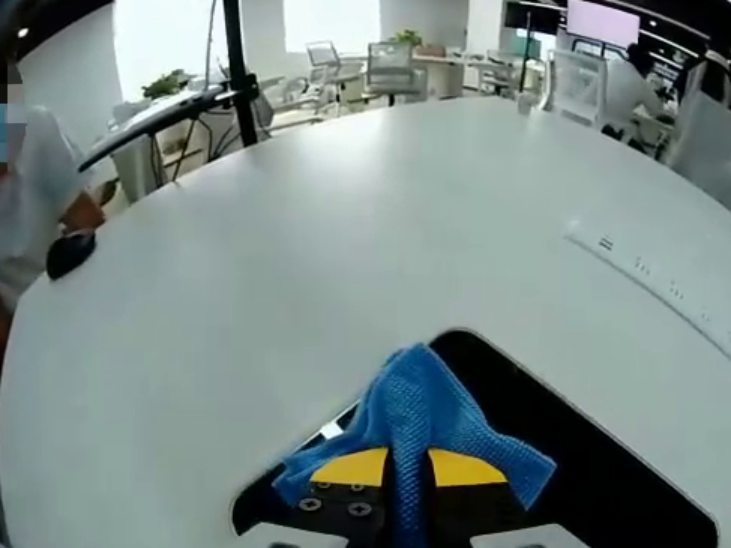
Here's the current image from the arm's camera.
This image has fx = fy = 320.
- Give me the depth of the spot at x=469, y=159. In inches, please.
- about 15.0 in
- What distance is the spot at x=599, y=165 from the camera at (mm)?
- about 405 mm
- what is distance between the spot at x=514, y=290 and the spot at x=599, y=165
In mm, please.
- about 402 mm
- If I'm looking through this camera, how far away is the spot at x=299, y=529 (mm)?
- about 56 mm
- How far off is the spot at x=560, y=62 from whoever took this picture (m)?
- about 1.292 m
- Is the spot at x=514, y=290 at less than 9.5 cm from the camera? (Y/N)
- N
